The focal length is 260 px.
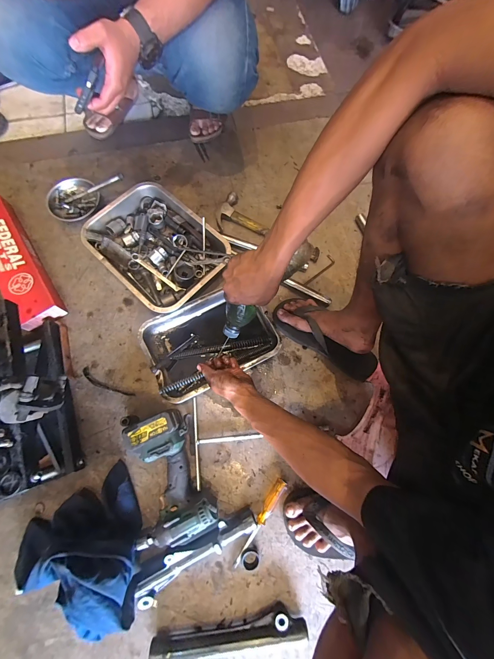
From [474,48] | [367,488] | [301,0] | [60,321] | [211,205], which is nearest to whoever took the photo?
[474,48]

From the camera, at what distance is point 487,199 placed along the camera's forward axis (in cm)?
21.0

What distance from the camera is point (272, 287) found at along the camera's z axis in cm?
38.0

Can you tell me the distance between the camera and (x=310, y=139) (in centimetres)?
88.8

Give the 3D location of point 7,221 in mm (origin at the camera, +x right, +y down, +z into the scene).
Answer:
(-676, -305, 735)

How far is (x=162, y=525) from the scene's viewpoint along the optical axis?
20.03 inches

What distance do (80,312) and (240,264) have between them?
1.735 ft

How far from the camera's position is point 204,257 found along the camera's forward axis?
0.712 metres

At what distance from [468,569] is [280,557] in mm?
495

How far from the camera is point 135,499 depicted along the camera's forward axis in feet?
1.800

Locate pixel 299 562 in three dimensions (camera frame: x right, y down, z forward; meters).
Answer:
(0.110, 0.489, 0.547)

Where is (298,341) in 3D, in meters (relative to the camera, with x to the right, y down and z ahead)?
(0.132, 0.030, 0.663)

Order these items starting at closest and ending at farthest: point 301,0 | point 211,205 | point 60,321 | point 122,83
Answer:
point 122,83
point 60,321
point 211,205
point 301,0

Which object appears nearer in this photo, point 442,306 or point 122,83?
point 442,306

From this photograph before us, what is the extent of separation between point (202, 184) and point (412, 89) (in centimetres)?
73.0

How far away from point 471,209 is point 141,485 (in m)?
0.704

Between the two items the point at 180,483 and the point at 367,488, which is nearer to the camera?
the point at 367,488

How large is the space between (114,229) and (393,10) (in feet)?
4.952

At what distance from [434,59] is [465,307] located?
0.216m

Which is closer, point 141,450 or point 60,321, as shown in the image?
point 141,450

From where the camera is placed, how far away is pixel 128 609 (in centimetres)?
45.4

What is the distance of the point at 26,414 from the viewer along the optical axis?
0.400 meters

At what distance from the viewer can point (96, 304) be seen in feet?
2.294
